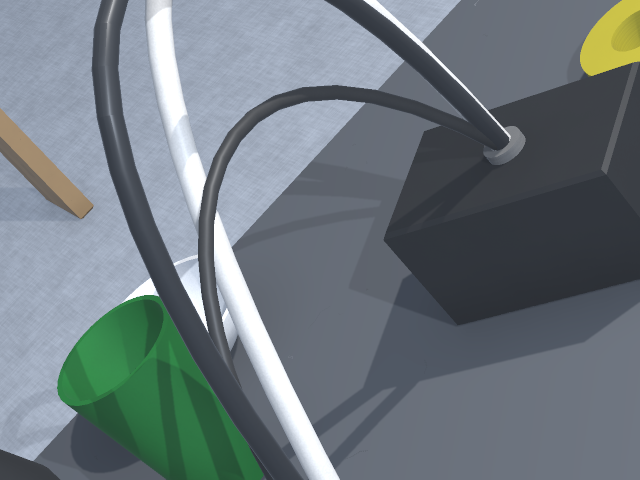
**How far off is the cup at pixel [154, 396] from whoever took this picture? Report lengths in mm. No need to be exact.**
990

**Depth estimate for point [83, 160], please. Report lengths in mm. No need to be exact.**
3487

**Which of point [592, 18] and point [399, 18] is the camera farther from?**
point [399, 18]

